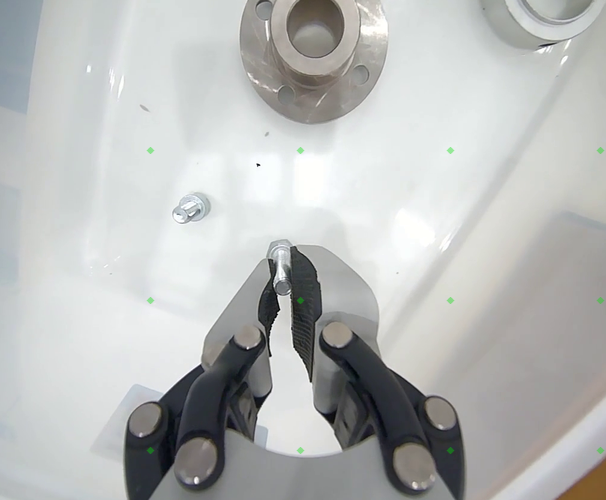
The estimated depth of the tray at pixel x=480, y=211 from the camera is 5.6in.
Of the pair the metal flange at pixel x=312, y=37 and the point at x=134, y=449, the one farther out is the metal flange at pixel x=312, y=37.
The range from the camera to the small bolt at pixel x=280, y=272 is 4.8in.
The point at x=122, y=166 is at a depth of 5.3in.
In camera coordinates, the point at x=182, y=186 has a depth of 5.4in.
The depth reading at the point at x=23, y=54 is 4.6in.
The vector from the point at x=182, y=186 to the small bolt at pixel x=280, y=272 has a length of 2.5in.
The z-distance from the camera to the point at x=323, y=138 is 5.1in.
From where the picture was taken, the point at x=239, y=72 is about 4.8in away.
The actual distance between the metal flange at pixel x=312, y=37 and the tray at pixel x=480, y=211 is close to 4.3in.
